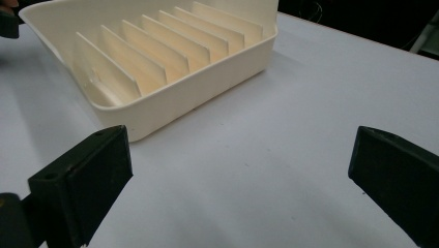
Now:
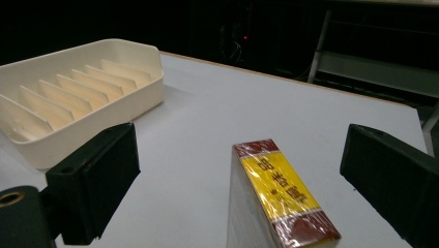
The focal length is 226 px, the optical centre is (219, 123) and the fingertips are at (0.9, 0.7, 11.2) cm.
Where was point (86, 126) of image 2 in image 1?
[180, 93]
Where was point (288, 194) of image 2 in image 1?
out of view
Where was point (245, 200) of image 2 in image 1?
out of view
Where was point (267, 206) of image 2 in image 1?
out of view
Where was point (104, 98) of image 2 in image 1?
[206, 56]
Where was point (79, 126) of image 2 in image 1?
[172, 92]
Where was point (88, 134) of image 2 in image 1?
[179, 105]
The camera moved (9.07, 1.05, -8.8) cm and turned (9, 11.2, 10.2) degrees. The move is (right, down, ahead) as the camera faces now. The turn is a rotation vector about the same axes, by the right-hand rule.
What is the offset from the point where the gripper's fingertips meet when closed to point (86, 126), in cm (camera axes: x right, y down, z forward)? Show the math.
Same point in image 1: (180, 93)
Lens distortion: small
With the camera's turn undone = (180, 93) rotated by (-9, -11.2, -10.2) degrees = (131, 140)
Shift in x = 131 - 86 = 45 px
Pixels from centre = 131 - 219 = -88 px
Depth = (focal length × move right - pixels from centre × move ahead) / shift = (226 × 9.07 - (-88) × (-8.8)) / 45 = (2049.82 - 774.4) / 45 = 1275.42 / 45 = 28.3 cm
Right of the camera = (x - centre x) × depth / focal length = (86 - 219) × 28.3 / 226 = -16.7 cm
Down from the camera = (y - centre y) × depth / focal length = (126 - 123) × 28.3 / 226 = 0.4 cm
From the fingertips = (right, down, depth) - fingertips = (-16.7, 0.4, 28.3) - (0.9, 0.7, 11.2) = (-17.6, -0.3, 17.1) cm
Is that point where the fingertips would close? no
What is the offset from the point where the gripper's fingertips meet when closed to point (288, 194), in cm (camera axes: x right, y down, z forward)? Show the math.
Same point in image 1: out of view, so can't triangulate
Depth by eye ≈ 9.5 cm
Right of the camera = (x - centre x) × depth / focal length = (288 - 219) × 9.5 / 226 = 2.9 cm
Down from the camera = (y - centre y) × depth / focal length = (194 - 123) × 9.5 / 226 = 3.0 cm
From the fingertips = (right, down, depth) - fingertips = (2.9, 3.0, 9.5) - (0.9, 0.7, 11.2) = (2.0, 2.3, -1.7) cm
Is that point where the fingertips would close? maybe
